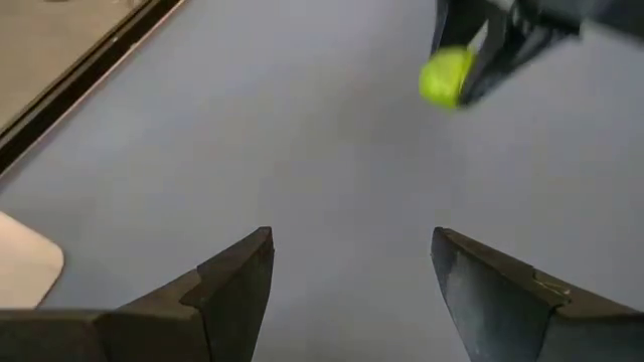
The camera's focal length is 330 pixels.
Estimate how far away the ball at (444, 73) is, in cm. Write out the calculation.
Physical span ≈ 3.3 cm
Edges: (423, 66), (464, 80)
Span in pixels = √((464 - 423)² + (80 - 66)²) = 43 px
Distance = focal length · physical span / span in pixels = 330 · 3.3 / 43 = 25.3 cm
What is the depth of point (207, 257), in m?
0.283
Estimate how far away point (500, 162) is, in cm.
32.5
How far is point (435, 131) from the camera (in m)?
0.343
